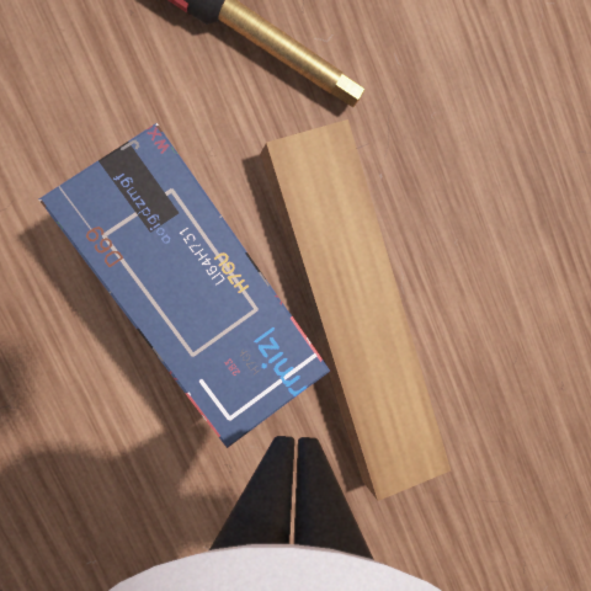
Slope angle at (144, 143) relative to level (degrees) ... 1°
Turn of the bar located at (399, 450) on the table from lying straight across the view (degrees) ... 72°
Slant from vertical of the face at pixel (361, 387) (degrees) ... 90°
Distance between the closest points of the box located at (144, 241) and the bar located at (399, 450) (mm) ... 7 millimetres
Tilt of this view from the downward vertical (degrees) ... 11°
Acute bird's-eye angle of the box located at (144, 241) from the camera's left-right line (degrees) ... 55°
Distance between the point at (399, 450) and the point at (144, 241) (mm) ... 118 millimetres
